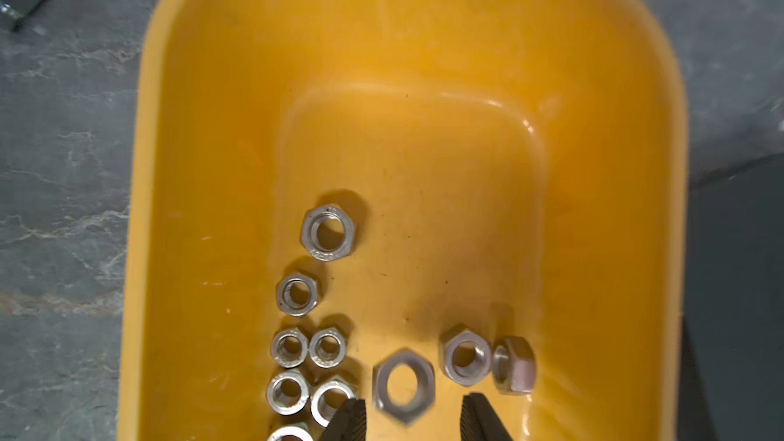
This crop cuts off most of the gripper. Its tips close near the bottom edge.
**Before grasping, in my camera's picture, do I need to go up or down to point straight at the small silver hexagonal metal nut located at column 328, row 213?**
up

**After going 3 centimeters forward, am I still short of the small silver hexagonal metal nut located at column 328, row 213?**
yep

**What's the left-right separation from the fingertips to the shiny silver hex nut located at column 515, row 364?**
right by 4.5 centimeters

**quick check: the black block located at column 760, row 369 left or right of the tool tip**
right

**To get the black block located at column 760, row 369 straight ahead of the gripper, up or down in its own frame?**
down

